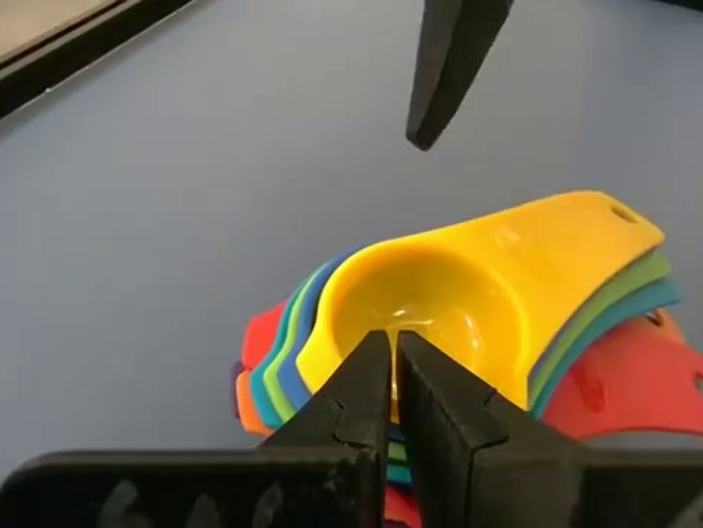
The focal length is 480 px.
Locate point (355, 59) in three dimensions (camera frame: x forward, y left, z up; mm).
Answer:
(317, -2, 136)

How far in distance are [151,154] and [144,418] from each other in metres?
0.143

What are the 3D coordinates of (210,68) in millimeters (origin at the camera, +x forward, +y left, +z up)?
(300, 90, 124)

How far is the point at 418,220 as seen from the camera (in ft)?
0.760

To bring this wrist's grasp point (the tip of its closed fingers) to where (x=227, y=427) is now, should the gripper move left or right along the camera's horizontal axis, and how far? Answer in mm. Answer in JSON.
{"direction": "left", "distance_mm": 53}

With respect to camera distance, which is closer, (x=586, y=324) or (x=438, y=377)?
(x=438, y=377)

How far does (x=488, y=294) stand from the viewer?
4.59 inches

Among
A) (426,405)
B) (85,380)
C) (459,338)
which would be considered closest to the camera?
(426,405)

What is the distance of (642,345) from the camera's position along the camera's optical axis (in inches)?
5.17

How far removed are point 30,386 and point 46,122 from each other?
159 millimetres

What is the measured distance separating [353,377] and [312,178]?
0.587ft

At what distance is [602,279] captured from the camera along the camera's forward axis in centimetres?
12.2

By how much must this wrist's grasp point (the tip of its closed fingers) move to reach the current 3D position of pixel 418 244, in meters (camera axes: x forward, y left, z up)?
(0.010, -0.007, 0.025)

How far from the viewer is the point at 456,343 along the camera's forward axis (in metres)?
0.118

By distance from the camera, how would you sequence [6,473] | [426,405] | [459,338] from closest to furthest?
[426,405], [459,338], [6,473]

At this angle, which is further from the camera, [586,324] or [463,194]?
[463,194]

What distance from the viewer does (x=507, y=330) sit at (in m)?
0.112

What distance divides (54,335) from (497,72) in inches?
11.67

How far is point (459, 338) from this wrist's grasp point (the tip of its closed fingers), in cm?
1.9

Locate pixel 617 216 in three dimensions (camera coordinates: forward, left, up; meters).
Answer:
(0.141, -0.079, 0.014)

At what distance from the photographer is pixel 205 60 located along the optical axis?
1.000ft

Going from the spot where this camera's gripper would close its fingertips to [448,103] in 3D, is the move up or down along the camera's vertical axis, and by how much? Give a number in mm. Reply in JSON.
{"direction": "up", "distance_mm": 65}

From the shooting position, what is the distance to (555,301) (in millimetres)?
116

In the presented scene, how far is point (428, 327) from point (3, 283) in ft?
0.594

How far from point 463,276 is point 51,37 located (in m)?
0.305

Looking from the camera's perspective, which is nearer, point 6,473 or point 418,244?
point 418,244

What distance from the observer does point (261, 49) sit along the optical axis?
12.49 inches
